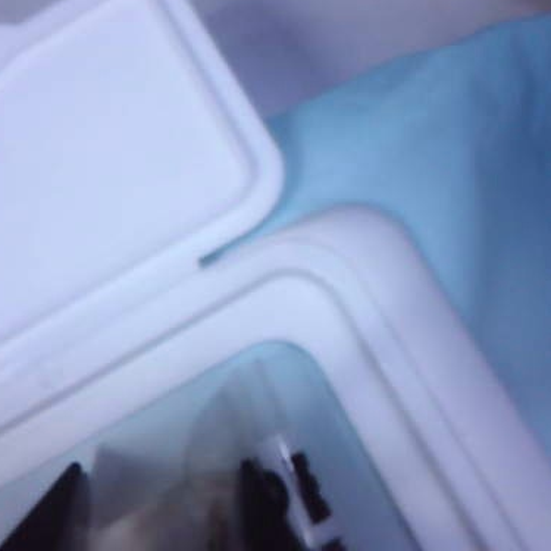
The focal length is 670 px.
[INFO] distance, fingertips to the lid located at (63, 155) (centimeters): 5.5
